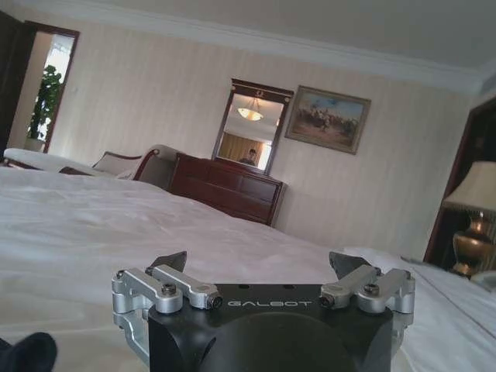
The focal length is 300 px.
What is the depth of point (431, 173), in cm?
311.8
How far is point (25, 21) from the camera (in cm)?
425.0
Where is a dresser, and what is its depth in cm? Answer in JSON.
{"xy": [246, 195], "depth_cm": 303.8}
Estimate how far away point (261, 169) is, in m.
3.47
